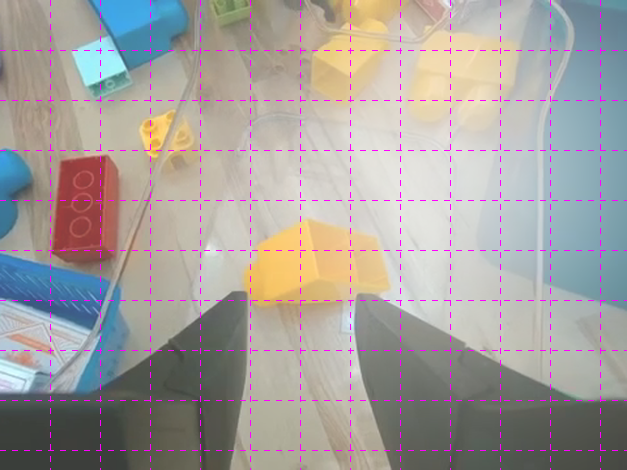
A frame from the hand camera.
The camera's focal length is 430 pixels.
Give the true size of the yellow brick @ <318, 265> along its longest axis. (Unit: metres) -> 0.074
